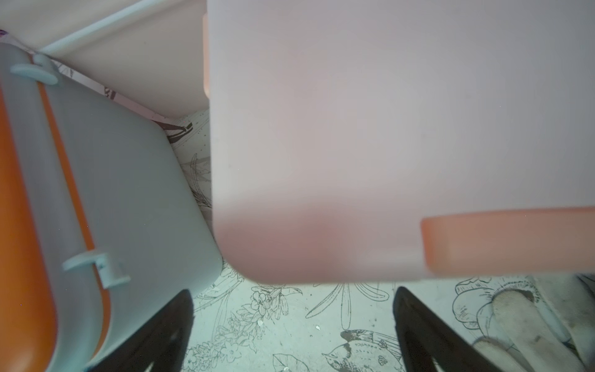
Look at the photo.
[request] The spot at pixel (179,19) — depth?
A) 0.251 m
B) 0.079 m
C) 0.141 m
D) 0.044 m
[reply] C
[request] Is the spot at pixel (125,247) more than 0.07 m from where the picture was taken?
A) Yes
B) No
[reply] A
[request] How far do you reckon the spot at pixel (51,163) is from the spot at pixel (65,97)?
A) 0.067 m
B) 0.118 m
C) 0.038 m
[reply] A
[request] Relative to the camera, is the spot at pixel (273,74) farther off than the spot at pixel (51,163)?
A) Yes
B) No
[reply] B
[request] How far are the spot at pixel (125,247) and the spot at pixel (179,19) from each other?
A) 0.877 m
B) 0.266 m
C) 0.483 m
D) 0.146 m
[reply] D
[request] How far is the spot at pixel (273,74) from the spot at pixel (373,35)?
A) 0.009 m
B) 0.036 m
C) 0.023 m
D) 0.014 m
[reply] B
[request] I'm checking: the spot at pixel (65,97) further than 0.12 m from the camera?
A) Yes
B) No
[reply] A
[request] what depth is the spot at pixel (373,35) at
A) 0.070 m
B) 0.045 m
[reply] A
